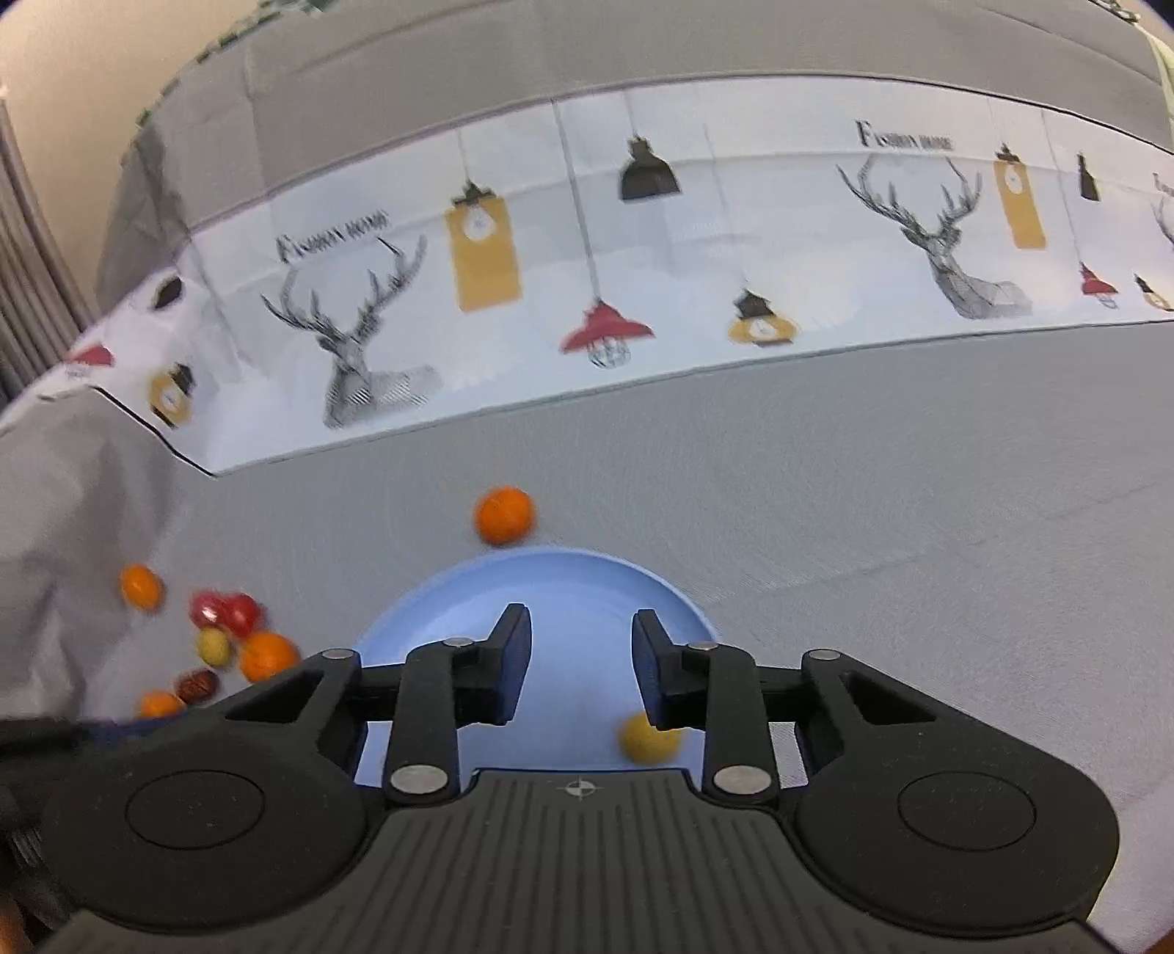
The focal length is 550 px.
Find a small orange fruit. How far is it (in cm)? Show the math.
Location: (503, 518)
Edge pixels: (475, 516), (535, 516)
Size in pixels = 535 - 475 = 60 px
Actual size: about 3.8 cm
Distance from the camera = focal length * actual size / size in pixels = 550 * 3.8 / 60 = 34.8 cm
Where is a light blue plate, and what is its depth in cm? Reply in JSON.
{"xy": [580, 690], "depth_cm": 25.9}
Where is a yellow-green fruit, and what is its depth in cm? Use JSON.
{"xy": [650, 746], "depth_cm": 21.9}
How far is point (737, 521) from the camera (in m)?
0.32
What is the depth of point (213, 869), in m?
0.04
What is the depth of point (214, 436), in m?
0.48
